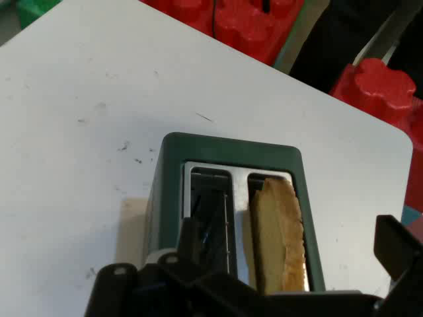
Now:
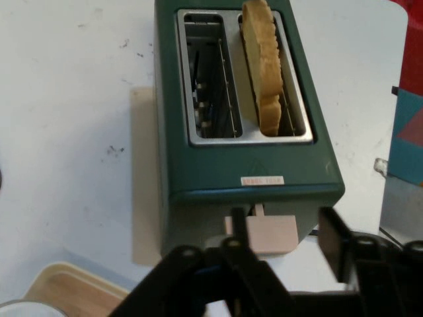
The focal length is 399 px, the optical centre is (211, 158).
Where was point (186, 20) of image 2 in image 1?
[192, 171]
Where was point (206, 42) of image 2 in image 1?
[210, 189]
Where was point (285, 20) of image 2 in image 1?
[296, 184]
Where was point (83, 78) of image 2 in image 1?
[74, 182]
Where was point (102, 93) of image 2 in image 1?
[91, 201]
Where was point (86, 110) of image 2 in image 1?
[71, 221]
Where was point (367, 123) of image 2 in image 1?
[366, 267]
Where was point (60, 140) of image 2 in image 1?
[36, 256]
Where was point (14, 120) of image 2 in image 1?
out of view
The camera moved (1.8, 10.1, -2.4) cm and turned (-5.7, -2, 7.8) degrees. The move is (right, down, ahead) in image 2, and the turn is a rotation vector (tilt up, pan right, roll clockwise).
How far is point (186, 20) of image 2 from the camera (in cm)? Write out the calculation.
In image 1: (192, 171)
Lens distortion: small
Without the rotation = (192, 171) rotated by (5.7, 2, -7.8) degrees = (205, 133)
Disparity in y = 133 - 20 = 113 px
Pixels from centre = 133 - 158 = -25 px
Depth = (focal length × move down - pixels from centre × move ahead) / disparity = (399 × 10.1 - (-25) × (-2.4)) / 113 = (4029.9 - 60) / 113 = 3969.9 / 113 = 35.1 cm
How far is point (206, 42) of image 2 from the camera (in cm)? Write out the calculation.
In image 1: (210, 189)
Lens distortion: small
Without the rotation = (210, 189) rotated by (5.7, 2, -7.8) degrees = (225, 148)
Disparity in y = 148 - 42 = 106 px
Pixels from centre = 148 - 158 = -10 px
Depth = (focal length × move down - pixels from centre × move ahead) / disparity = (399 × 10.1 - (-10) × (-2.4)) / 106 = (4029.9 - 24) / 106 = 4005.9 / 106 = 37.8 cm
